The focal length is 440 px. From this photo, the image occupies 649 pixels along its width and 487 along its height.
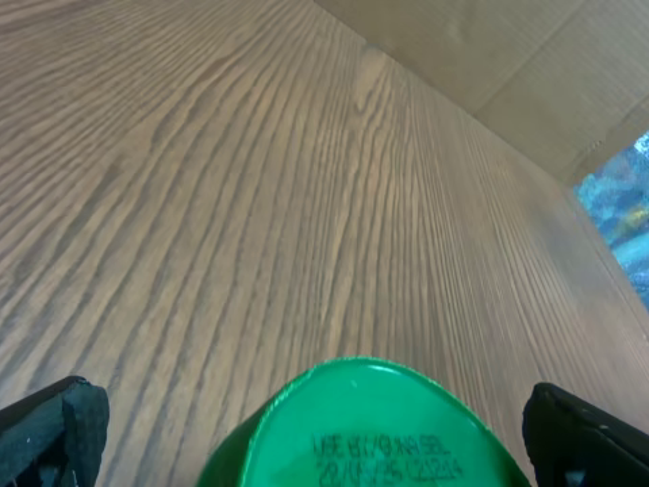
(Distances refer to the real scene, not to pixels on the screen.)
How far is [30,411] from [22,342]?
2.84 inches

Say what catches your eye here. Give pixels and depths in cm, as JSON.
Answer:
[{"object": "lid", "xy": [361, 436], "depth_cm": 7.3}]

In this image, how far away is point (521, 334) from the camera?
0.315m

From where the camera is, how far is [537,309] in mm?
356

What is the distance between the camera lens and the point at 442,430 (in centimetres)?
8.3

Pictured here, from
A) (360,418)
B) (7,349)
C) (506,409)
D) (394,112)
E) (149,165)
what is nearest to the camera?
(360,418)

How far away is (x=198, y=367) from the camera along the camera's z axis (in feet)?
0.527

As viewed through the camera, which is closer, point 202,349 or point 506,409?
point 202,349

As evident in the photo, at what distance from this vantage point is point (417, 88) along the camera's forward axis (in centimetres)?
59.6

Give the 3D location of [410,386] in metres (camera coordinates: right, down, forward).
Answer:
(0.017, 0.028, 0.086)

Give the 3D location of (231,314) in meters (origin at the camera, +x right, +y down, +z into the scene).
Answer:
(-0.039, 0.030, 0.185)

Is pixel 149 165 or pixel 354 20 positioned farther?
pixel 354 20

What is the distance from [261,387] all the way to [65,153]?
0.435 ft

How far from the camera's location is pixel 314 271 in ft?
0.765

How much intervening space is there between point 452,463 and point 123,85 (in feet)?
0.820

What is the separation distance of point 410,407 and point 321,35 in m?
0.511

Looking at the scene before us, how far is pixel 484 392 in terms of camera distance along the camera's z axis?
0.810ft

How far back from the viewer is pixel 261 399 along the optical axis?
0.167 meters
